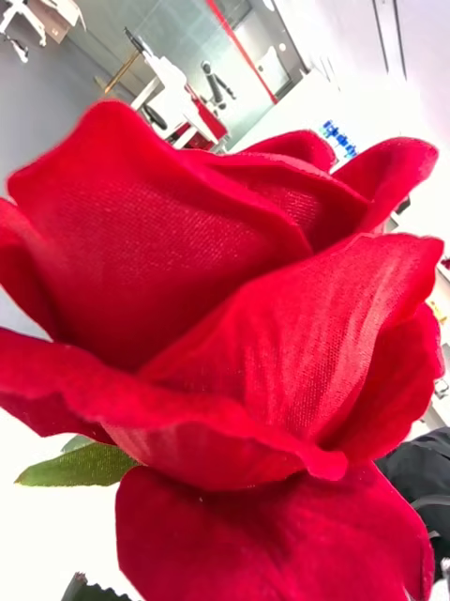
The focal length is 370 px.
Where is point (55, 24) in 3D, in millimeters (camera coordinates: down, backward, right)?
(-3127, -4119, -1894)

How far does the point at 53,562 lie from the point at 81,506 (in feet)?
0.221

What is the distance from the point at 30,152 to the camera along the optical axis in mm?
2563

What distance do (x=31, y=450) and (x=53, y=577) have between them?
0.469ft

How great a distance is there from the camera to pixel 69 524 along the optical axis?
44.2 centimetres

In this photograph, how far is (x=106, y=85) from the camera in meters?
4.835

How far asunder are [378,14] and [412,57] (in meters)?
0.556

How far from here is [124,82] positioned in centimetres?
494.5

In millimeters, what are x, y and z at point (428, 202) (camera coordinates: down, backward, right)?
(-1415, -5246, 2961)

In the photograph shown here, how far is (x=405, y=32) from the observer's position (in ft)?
11.618

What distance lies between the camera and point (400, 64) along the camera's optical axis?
3.977 m

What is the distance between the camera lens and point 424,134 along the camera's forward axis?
4.625 metres

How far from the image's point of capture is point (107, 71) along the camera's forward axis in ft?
16.209

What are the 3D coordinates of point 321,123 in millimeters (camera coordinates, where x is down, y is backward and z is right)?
(-2796, -5762, 1547)

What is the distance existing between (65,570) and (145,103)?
15.356ft

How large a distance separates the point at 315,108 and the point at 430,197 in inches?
89.09

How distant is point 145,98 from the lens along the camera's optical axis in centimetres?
431.7
